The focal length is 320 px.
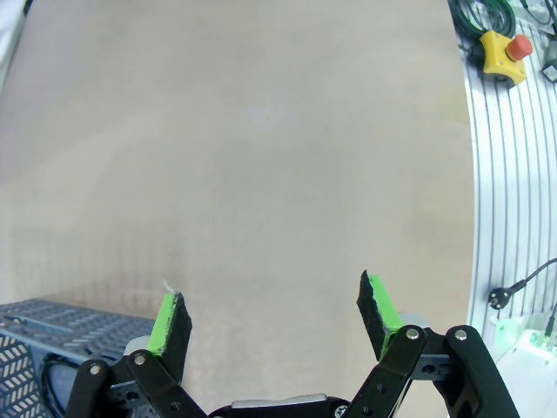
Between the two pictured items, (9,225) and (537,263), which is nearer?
(9,225)

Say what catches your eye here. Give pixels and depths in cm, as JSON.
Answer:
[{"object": "yellow emergency button", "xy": [502, 50], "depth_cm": 37.7}]

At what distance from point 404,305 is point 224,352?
0.591 feet

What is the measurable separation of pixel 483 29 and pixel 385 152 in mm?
411

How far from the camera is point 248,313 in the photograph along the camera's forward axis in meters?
0.283

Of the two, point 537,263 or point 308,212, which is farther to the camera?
point 537,263

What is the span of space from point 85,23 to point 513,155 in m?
0.670

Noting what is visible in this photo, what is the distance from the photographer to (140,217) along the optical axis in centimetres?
28.7

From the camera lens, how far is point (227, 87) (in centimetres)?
29.0

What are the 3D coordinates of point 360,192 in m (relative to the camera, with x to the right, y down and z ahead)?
(0.076, -0.020, 0.285)

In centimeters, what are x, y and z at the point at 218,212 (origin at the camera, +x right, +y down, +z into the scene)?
(-5.5, -0.1, 28.6)

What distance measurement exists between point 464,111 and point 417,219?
0.432 feet

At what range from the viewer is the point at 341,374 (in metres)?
0.279

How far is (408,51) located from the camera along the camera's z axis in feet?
0.947

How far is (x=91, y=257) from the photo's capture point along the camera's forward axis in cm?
28.7

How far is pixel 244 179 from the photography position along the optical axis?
0.287 m

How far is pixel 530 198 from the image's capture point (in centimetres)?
42.0
